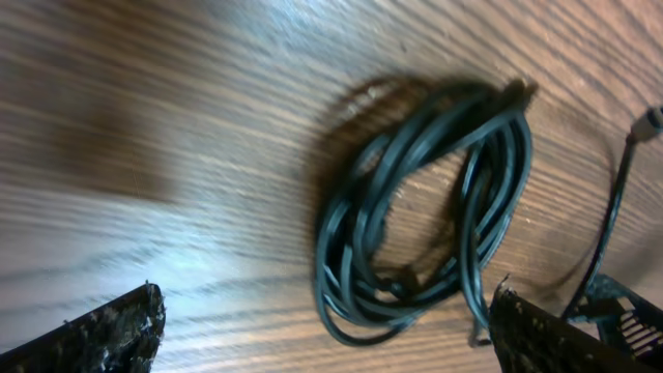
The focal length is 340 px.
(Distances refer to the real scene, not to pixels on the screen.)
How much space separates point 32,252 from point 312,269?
0.329ft

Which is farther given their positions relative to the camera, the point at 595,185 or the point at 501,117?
the point at 595,185

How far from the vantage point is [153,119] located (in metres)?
0.106

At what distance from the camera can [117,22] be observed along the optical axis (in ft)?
0.306

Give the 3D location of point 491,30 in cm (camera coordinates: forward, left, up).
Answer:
(13.4, -6.4, 6.3)

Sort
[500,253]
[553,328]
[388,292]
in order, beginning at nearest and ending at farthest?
[553,328] < [388,292] < [500,253]

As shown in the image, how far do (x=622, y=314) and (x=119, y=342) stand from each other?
300mm

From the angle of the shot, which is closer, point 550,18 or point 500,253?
point 550,18

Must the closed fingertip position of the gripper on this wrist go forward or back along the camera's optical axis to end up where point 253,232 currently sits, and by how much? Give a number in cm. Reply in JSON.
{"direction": "forward", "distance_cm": 3.9}

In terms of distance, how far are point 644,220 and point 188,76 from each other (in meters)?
0.303

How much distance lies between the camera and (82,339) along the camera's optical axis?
65mm

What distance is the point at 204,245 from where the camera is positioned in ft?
0.424

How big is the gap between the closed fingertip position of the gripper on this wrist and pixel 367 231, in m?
0.046

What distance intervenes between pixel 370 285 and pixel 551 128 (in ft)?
0.393

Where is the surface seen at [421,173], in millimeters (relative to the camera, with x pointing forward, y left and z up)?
(151, -40, 6)

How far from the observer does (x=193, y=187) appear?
0.389ft

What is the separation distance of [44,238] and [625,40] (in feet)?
0.843

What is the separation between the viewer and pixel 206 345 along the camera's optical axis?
0.488 ft

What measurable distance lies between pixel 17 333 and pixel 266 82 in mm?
125

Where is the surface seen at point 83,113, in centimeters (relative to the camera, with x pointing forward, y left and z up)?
(9.9, 7.4, 2.2)

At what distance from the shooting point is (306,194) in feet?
0.443

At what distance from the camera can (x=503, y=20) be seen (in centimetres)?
13.4

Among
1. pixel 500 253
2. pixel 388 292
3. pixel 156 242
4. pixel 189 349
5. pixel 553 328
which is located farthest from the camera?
pixel 500 253

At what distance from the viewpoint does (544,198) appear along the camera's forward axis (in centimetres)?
18.8

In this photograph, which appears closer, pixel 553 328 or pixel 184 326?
pixel 553 328

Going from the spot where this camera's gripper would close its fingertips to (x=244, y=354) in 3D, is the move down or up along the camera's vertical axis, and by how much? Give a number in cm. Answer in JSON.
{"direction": "down", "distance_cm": 4.6}

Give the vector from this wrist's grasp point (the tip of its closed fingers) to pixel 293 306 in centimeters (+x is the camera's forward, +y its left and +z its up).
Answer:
(6.2, 1.7, -2.2)
